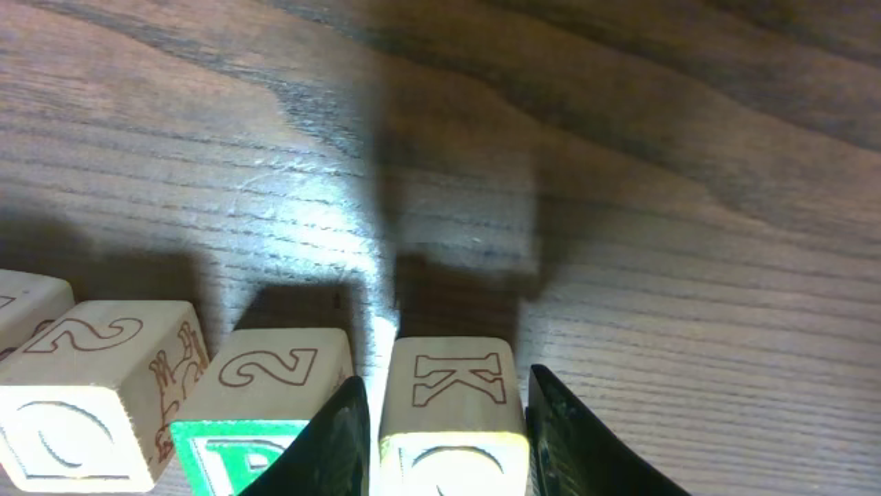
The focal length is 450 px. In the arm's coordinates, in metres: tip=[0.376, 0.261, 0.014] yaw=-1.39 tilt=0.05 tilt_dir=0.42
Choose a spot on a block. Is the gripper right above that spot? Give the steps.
Block: pixel (454, 445)
Spot straight below the gripper: (434, 409)
Offset right in the image ~ 0.005 m
Offset up in the image ~ -0.001 m
Image right, in the arm's axes = (cos(yaw), sin(yaw)) = (cos(-1.39), sin(-1.39)) = (0.180, -0.984)
Image up, in the arm's axes = (-sin(yaw), cos(yaw)) = (0.984, 0.180)
Move = offset right * image right + offset up * image up = 0.005 * (0.180, -0.984) + (-0.001) * (0.984, 0.180) = (0.000, -0.005) m
New position = tip + move = (0.376, 0.261) + (0.000, -0.005) = (0.376, 0.256) m
Length of the move = sqrt(0.000**2 + (-0.005)**2) = 0.005 m
Lined up (within 0.02 m)? 0.005 < 0.02, so yes
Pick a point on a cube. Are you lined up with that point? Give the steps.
Cube: pixel (280, 369)
Spot straight below the gripper: (434, 409)
Offset right in the image ~ -0.035 m
Offset up in the image ~ 0.005 m
Image right, in the arm's axes = (cos(yaw), sin(yaw)) = (cos(-1.39), sin(-1.39)) = (0.180, -0.984)
Image up, in the arm's axes = (-sin(yaw), cos(yaw)) = (0.984, 0.180)
Move = offset right * image right + offset up * image up = -0.035 * (0.180, -0.984) + 0.005 * (0.984, 0.180) = (-0.001, 0.035) m
New position = tip + move = (0.376, 0.261) + (-0.001, 0.035) = (0.375, 0.296) m
Length of the move = sqrt((-0.001)**2 + 0.035**2) = 0.035 m
Lined up (within 0.02 m)? 0.035 >= 0.02, so no
